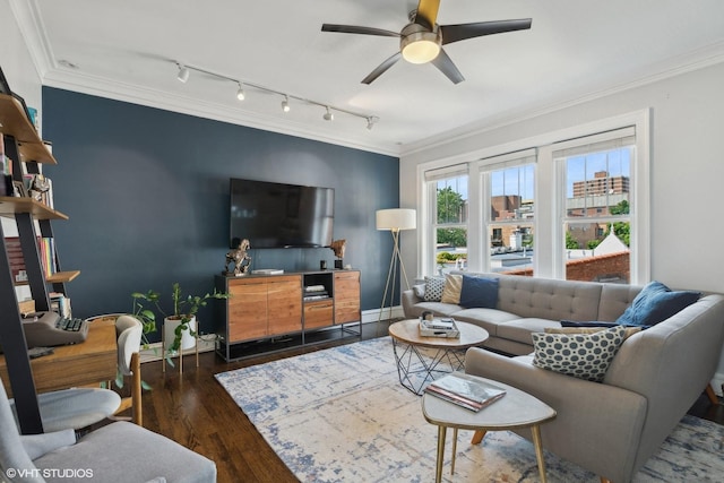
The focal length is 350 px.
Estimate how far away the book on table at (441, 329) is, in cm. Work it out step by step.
Edges: (419, 327), (458, 329)
Real span ≈ 31.0 cm
Span in pixels = √((458 - 419)² + (329 - 327)²) = 39 px
Depth = focal length · real span / span in pixels = 350 · 31.0 / 39 = 278.2 cm
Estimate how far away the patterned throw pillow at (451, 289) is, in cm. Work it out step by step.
Edges: (454, 273), (450, 304)
Real span ≈ 37.2 cm
Span in pixels = √((454 - 450)² + (304 - 273)²) = 31 px
Depth = focal length · real span / span in pixels = 350 · 37.2 / 31 = 420.0 cm
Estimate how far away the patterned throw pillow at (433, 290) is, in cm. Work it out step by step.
Edges: (434, 276), (434, 301)
Real span ≈ 31.4 cm
Span in pixels = 301 - 276 = 25 px
Depth = focal length · real span / span in pixels = 350 · 31.4 / 25 = 439.6 cm
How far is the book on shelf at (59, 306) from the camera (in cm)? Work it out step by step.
Edges: (60, 292), (60, 316)
Real span ≈ 14.1 cm
Span in pixels = 316 - 292 = 24 px
Depth = focal length · real span / span in pixels = 350 · 14.1 / 24 = 205.6 cm
